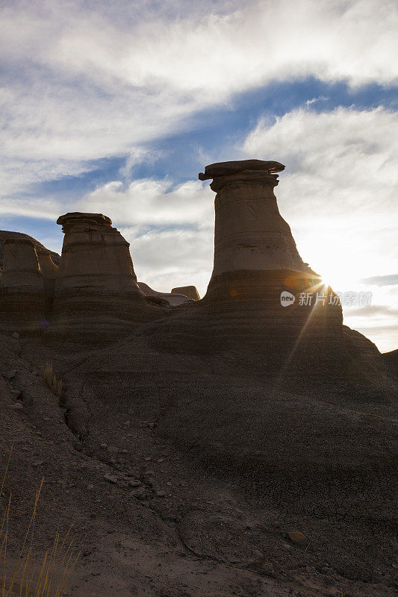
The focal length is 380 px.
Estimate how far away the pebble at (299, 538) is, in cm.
566.8
